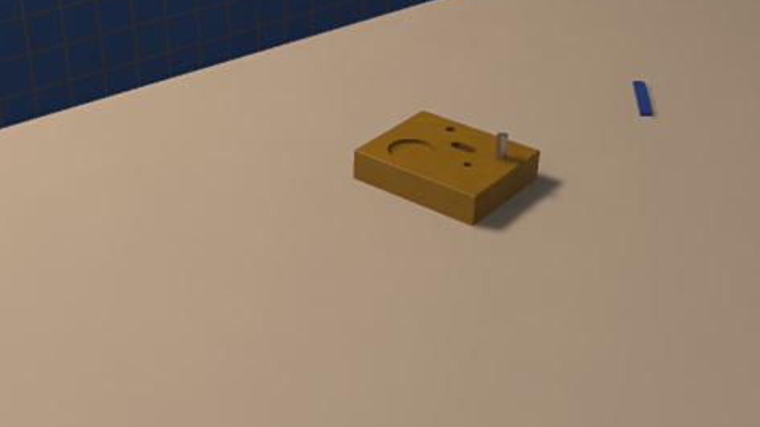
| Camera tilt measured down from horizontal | 32 degrees |
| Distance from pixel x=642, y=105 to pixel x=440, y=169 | 0.225 meters |
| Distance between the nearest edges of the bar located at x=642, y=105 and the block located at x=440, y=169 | 0.141 meters |
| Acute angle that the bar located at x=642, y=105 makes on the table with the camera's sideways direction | 84 degrees |
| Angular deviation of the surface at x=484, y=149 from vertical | 89 degrees |
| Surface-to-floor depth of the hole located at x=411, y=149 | 0.003 meters |
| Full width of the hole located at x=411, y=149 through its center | 0.034 meters |
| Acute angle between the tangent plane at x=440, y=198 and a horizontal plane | 90 degrees |
